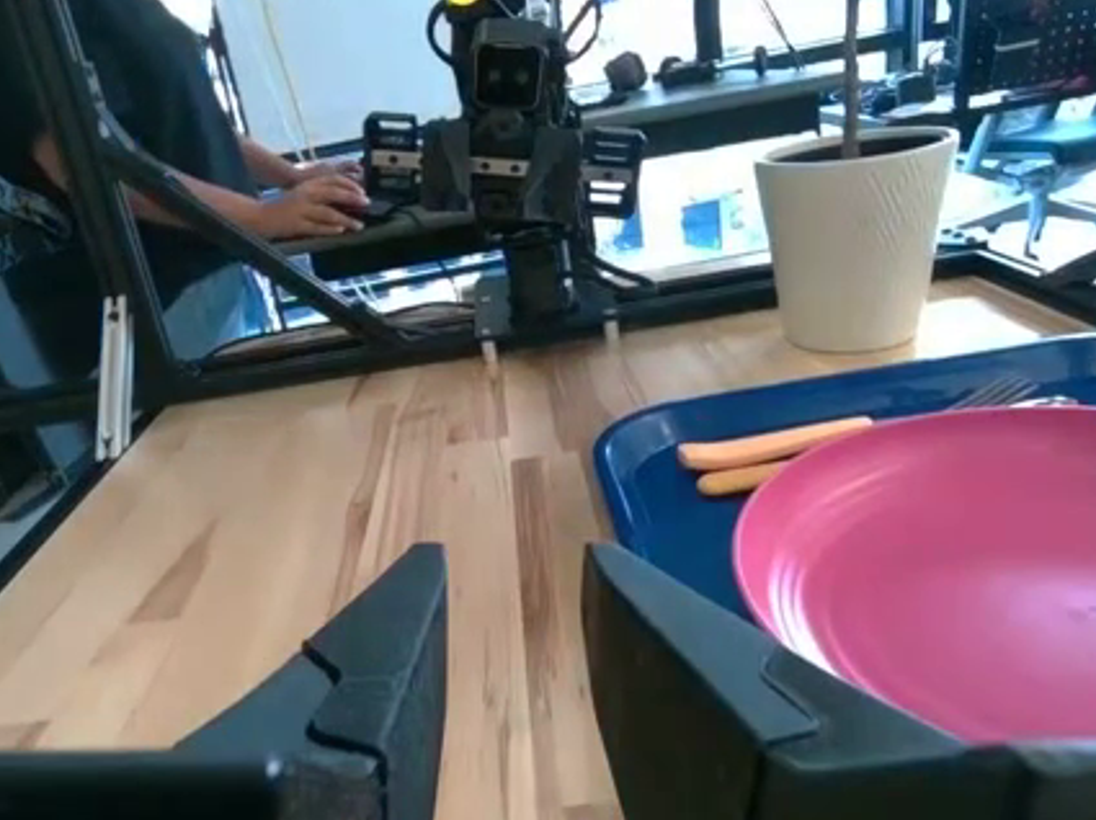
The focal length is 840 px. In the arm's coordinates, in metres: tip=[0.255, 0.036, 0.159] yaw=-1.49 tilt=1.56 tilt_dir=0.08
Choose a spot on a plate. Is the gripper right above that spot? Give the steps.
Plate: pixel (991, 558)
Where the gripper would land: below the picture
Error right in the picture ≈ 0.198 m
Error up in the picture ≈ 0.213 m
Picture right, in the arm's axes = (cos(yaw), sin(yaw)) = (cos(-1.49), sin(-1.49)) = (0.081, -0.997)
Picture up, in the arm's axes = (-sin(yaw), cos(yaw)) = (0.997, 0.081)
Move = error right × picture right + error up × picture up = 0.198 × (0.081, -0.997) + 0.213 × (0.997, 0.081) = (0.228, -0.180) m
Target = tip + move = (0.255, 0.036) + (0.228, -0.180) = (0.483, -0.144) m
Distance to move = √(0.228² + (-0.180)²) = 0.290 m
Lined up (within 0.02 m)? 0.290 ≥ 0.02, so no
